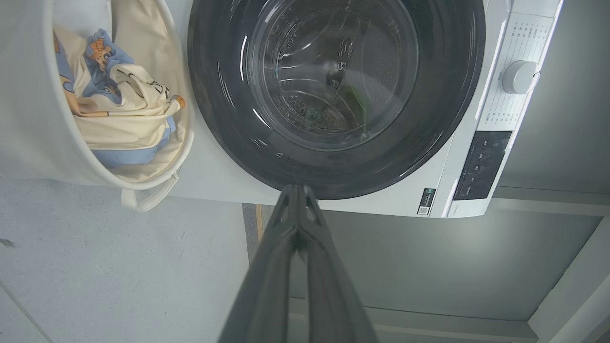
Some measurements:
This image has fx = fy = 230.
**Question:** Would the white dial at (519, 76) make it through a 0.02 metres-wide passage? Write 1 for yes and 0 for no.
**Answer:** 0

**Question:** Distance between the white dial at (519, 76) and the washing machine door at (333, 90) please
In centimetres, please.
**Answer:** 32.5 centimetres or so.

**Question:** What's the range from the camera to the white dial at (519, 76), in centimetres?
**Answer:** It's 38.5 centimetres away.

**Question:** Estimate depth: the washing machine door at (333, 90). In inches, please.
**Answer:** The depth is 18.4 inches.

